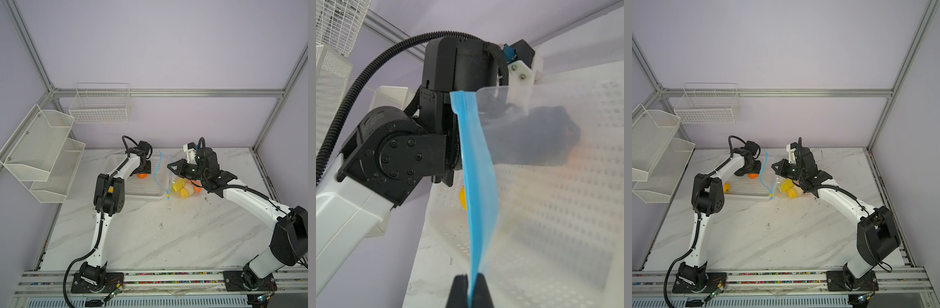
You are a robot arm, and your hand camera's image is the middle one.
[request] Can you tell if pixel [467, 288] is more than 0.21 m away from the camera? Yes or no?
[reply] no
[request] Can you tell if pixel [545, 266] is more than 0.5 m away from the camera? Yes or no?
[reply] no
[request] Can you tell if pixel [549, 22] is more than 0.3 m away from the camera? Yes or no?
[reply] yes
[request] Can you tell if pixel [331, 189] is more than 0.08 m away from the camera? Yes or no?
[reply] yes
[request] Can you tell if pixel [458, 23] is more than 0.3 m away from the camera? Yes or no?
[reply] yes
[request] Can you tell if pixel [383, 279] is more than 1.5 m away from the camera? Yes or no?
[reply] no
